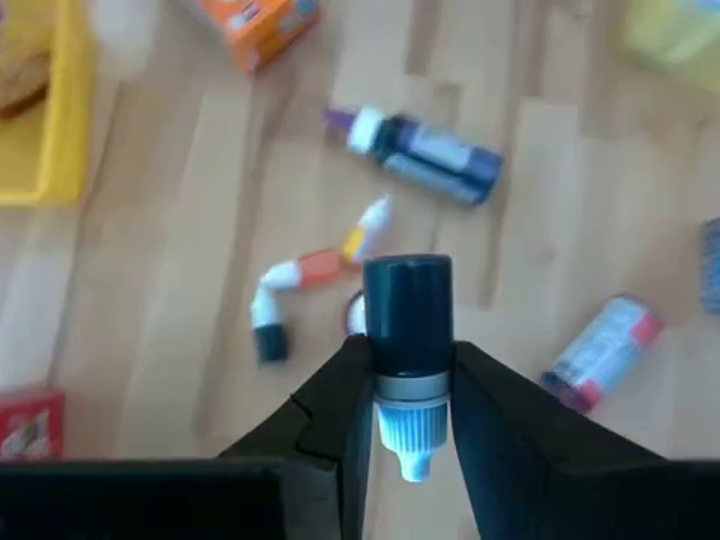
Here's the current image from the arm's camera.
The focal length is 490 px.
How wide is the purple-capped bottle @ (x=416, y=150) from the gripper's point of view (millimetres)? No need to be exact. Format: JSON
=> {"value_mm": 34}
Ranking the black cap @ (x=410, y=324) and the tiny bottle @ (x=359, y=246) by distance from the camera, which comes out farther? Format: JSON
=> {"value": "tiny bottle"}
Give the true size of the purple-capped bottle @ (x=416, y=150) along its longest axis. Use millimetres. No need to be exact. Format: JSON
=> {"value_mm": 118}
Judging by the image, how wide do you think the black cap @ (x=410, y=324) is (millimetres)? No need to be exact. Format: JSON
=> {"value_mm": 17}
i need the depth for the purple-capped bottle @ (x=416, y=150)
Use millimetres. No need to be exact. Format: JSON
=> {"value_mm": 301}
